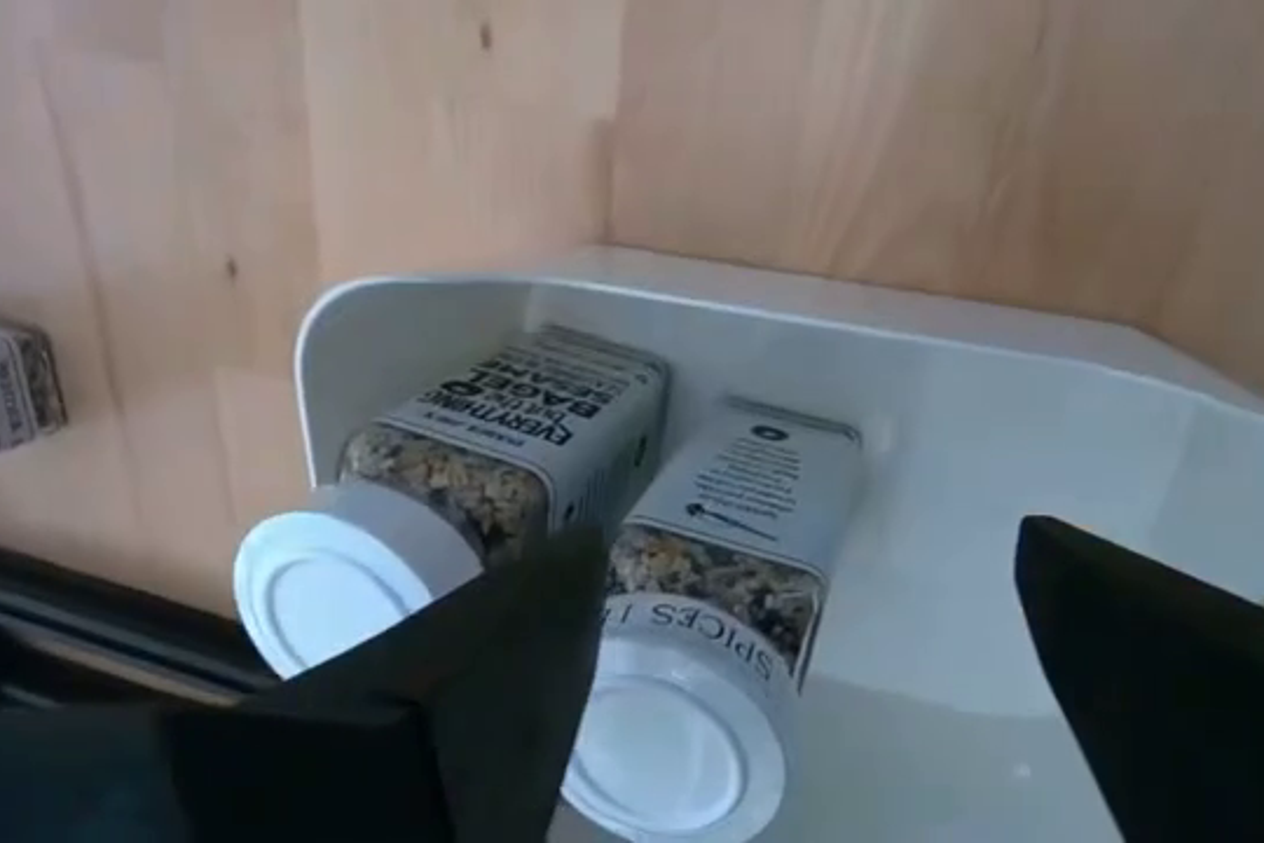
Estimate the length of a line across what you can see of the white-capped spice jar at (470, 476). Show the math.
True size ≈ 10.8 cm
Endpoints: (235, 589), (666, 383)
Size in pixels = √((666 - 235)² + (589 - 383)²) = 478 px
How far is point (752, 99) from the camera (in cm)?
18.4
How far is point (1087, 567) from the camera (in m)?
0.09
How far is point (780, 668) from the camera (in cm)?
12.6
